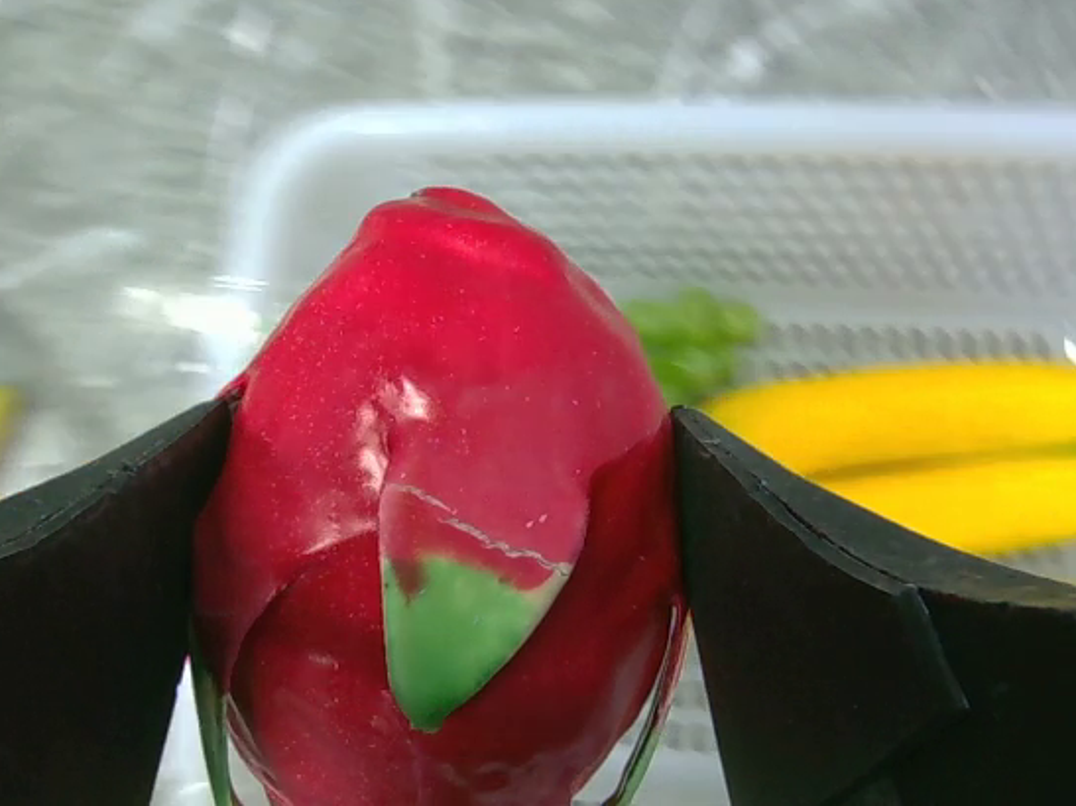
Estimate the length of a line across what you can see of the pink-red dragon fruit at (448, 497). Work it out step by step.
True size ≈ 7.4 cm
Opposite edges: (211, 497), (671, 497)
Apparent size = 671 − 211 = 460 px
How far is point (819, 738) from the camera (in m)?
0.08
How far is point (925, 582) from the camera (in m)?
0.07
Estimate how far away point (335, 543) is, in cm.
10.3
